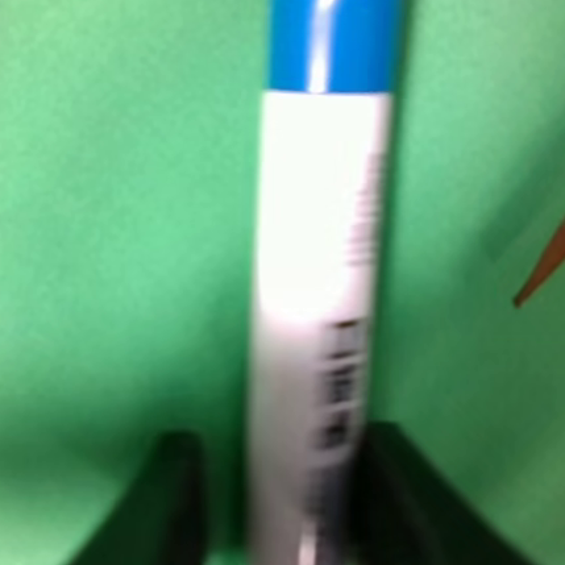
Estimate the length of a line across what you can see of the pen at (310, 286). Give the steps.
Physical size ≈ 1.5 cm
Opposite edges: (254, 282), (375, 291)
Size in pixels = √((375 − 254)² + (291 − 282)²) = 121 px
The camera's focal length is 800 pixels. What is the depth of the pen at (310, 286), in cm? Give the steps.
Distance = focal length × physical size ÷ size in pixels = 800 × 1.5 ÷ 121 = 9.9 cm
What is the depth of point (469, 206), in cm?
11.0
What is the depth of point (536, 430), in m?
0.121
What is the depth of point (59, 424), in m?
0.117
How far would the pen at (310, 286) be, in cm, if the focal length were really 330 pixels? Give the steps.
Distance = focal length × physical size ÷ size in pixels = 330 × 1.5 ÷ 121 = 4.1 cm
